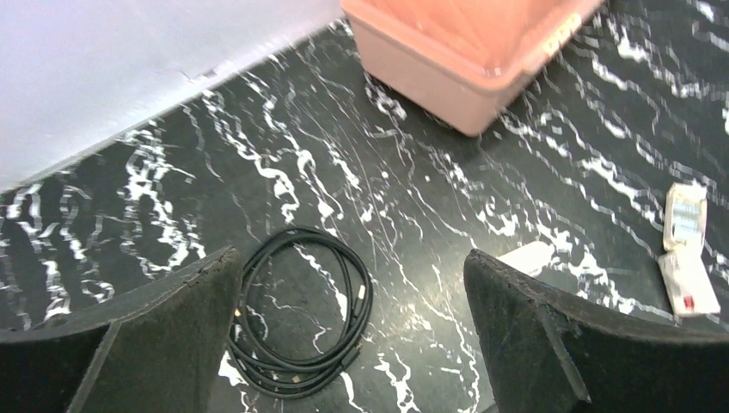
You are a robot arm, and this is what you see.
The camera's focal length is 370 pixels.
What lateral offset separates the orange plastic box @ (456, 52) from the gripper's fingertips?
Right 3.7 in.
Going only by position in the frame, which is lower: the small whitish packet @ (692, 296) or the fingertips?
The small whitish packet @ (692, 296).
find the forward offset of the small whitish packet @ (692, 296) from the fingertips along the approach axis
~2.7 in.
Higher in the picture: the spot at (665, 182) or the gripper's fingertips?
The spot at (665, 182).
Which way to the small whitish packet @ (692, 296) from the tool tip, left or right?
Right.
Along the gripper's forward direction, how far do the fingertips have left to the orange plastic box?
~9.8 in.
